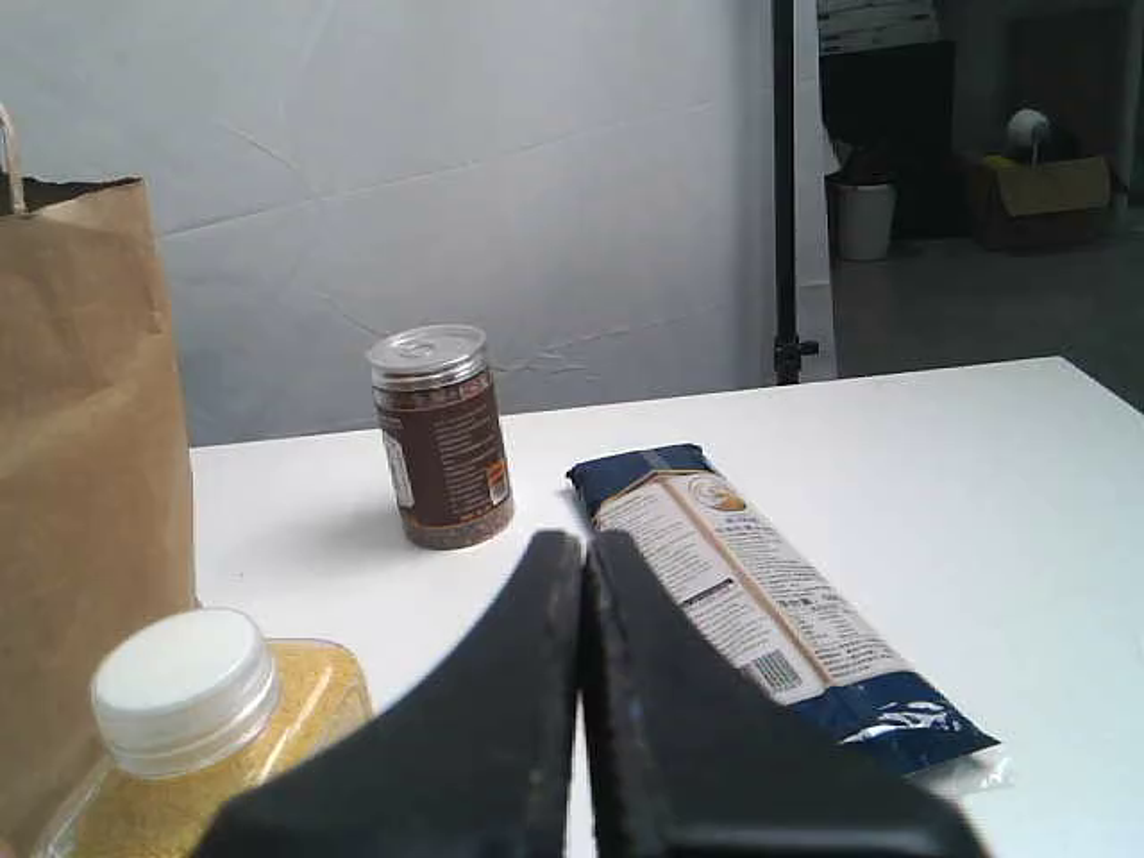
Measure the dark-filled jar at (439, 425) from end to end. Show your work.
Real size ~ 13.6 cm
Edges: (423, 328), (459, 545)
Apparent size = sqrt((459 - 423)**2 + (545 - 328)**2) = 220 px
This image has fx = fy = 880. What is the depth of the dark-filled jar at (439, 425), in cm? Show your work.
Distance = focal length * real size / apparent size = 880 * 13.6 / 220 = 54.4 cm
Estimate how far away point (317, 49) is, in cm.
84.9
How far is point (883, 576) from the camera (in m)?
0.468
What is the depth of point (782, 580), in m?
0.434
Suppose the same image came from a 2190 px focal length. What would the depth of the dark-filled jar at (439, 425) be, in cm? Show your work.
Distance = focal length * real size / apparent size = 2190 * 13.6 / 220 = 135.4 cm
